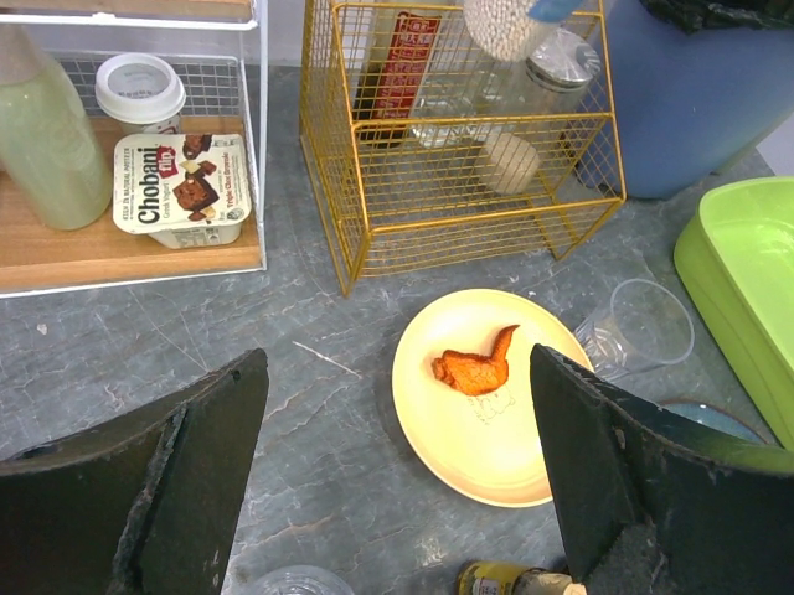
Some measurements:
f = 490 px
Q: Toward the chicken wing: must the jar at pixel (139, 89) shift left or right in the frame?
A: right
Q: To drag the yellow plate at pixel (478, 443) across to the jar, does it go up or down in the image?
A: up
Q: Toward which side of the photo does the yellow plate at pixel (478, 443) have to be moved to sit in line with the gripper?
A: left
